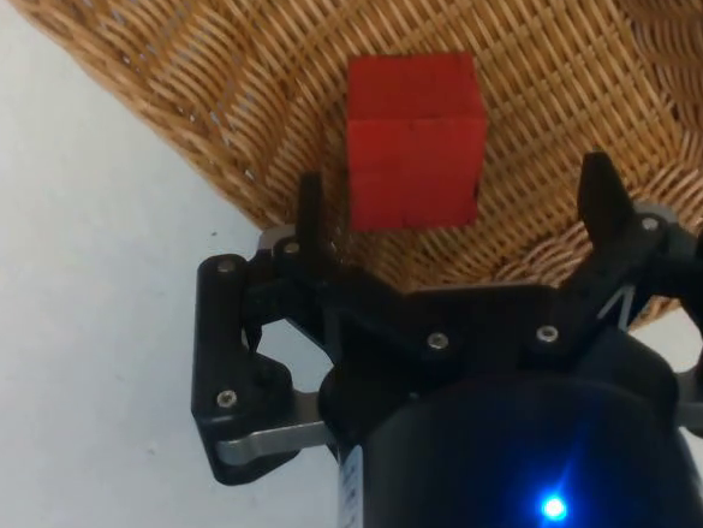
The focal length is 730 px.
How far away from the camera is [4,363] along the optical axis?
41.5cm

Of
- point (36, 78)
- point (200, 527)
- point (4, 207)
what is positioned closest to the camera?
point (36, 78)

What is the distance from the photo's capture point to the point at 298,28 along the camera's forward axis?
0.957 feet

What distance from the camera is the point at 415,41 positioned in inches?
11.76

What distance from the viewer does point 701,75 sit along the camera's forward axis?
28.5 centimetres

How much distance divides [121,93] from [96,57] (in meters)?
0.014

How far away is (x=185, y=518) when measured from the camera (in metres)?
0.520

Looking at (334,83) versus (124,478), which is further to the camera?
(124,478)

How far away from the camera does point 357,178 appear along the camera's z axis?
0.271 metres

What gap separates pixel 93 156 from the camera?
33.6 cm

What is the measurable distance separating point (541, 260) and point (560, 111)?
78 mm

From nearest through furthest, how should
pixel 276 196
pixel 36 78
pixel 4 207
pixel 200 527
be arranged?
pixel 276 196
pixel 36 78
pixel 4 207
pixel 200 527

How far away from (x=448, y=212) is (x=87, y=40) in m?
0.140

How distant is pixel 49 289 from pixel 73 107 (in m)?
0.108

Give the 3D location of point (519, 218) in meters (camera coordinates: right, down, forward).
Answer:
(0.082, -0.022, 0.356)

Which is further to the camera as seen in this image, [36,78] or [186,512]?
[186,512]

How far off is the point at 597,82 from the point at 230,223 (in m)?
0.181

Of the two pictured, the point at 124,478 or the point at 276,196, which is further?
the point at 124,478

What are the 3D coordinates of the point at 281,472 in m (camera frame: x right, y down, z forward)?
(-0.047, 0.140, 0.491)

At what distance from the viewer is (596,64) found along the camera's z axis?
31.2 cm

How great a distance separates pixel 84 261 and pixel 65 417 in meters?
0.125

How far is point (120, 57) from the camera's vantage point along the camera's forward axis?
0.831ft

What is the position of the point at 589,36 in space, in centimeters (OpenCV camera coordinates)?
(9.8, -9.4, 30.4)
